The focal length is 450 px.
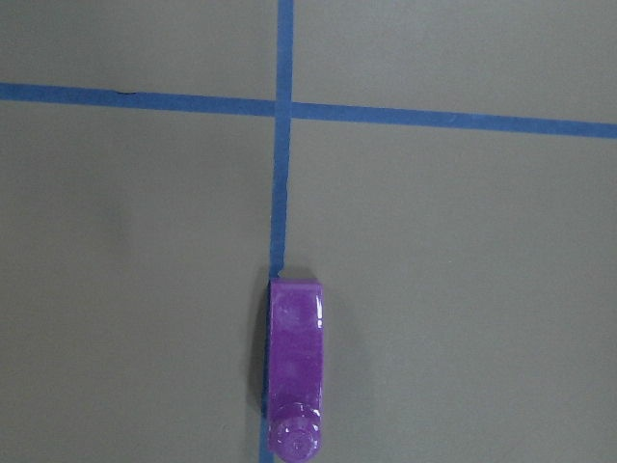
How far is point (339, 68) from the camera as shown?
0.280m

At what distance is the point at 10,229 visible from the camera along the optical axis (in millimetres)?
268

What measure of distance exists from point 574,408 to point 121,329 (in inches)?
12.19

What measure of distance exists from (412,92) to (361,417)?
0.214 m

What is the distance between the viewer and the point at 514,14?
0.288 m

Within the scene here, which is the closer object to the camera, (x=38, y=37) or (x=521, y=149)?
(x=38, y=37)

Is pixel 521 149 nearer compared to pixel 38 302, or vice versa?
pixel 38 302

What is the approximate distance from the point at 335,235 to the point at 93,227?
148 millimetres

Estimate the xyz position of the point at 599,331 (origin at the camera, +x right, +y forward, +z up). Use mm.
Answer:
(201, 310, -67)

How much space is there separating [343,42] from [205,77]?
0.288ft

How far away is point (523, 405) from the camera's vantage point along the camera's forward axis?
0.308 metres

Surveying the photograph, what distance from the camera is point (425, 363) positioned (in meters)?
0.299

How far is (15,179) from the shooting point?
266mm

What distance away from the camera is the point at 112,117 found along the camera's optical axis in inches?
10.59

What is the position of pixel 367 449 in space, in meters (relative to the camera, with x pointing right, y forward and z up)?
(0.039, 0.299, -0.143)

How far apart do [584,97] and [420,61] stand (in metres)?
0.115

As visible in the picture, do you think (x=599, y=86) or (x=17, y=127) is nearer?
(x=17, y=127)

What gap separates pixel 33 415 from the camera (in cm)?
27.7

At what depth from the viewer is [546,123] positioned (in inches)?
11.63

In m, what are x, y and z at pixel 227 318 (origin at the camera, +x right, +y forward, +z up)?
(-0.052, 0.284, -0.054)

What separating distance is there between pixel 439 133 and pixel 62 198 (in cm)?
23.7
